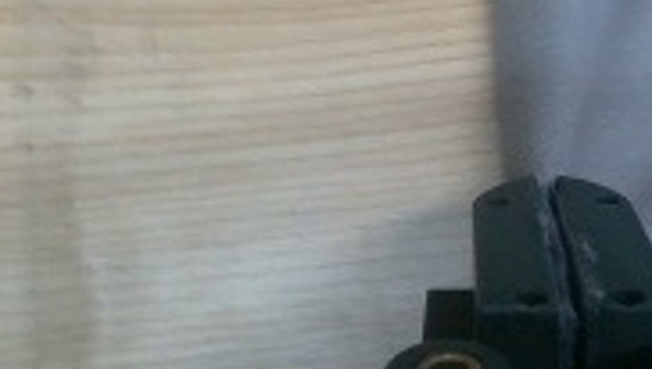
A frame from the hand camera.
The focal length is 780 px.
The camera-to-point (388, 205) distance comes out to 141 mm.
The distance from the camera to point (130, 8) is 152 mm.
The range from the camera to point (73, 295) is 138 mm.
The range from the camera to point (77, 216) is 142 mm.
